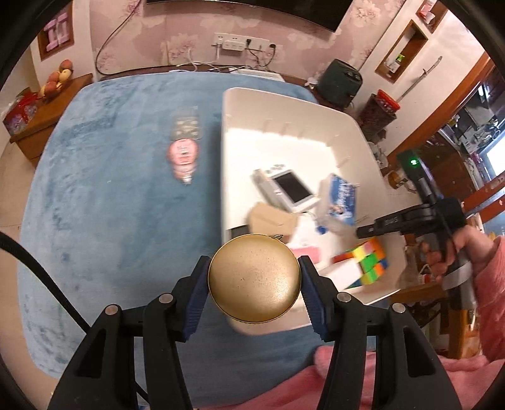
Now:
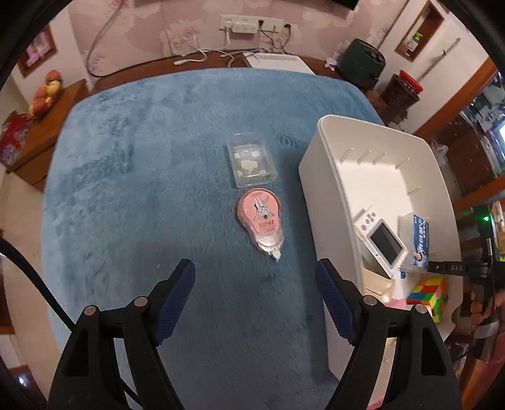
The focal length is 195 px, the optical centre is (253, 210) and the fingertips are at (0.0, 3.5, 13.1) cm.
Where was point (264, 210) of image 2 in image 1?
[184, 150]
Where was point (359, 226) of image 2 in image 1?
[264, 171]
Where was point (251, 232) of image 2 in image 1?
[172, 162]
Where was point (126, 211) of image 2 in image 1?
[100, 150]
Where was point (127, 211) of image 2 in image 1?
[100, 150]
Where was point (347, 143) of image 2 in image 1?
[262, 114]
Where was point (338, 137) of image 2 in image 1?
[250, 107]
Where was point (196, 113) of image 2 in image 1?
[163, 97]
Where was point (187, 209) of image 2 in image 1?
[138, 150]
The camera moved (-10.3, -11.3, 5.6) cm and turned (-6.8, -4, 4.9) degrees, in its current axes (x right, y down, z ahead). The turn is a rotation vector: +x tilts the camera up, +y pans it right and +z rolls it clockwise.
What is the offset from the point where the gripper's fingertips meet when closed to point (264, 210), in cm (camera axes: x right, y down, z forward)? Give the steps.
Match in image 1: (184, 150)
Lens distortion: too large to triangulate
Depth ≈ 20.6 cm
Right of the camera = (x - centre x) * depth / focal length = (264 - 253) * 20.6 / 195 = 1.2 cm
Down from the camera = (y - centre y) * depth / focal length = (210 - 210) * 20.6 / 195 = 0.0 cm
From the fingertips = (right, down, depth) - fingertips = (1.2, 0.0, 20.6) - (0.0, 3.5, 13.1) = (1.2, -3.5, 7.5) cm
Between the fingers? no
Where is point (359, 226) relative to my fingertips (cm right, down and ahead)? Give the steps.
Match in image 1: (264, 171)
Lens distortion: too large to triangulate
Depth ≈ 21.7 cm
Right of the camera ≈ 13.3 cm
Down from the camera ≈ 2.0 cm
From the fingertips = (right, down, depth) - fingertips = (13.3, 2.0, 21.7) - (0.0, 3.5, 13.1) = (13.3, -1.5, 8.6) cm
Between the fingers? no
